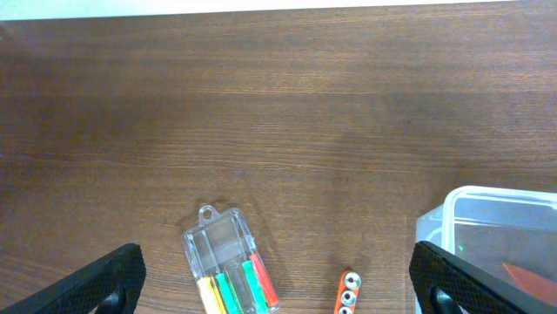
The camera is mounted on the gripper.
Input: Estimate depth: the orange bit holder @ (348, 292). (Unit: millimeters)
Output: about 282 millimeters
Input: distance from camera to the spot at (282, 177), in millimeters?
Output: about 339 millimeters
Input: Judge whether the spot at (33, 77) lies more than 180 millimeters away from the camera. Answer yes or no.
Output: yes
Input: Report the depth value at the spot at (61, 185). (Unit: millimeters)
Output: about 365 millimeters
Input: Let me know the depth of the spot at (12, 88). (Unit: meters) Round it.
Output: about 0.43 meters
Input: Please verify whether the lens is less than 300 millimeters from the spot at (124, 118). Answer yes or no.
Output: no
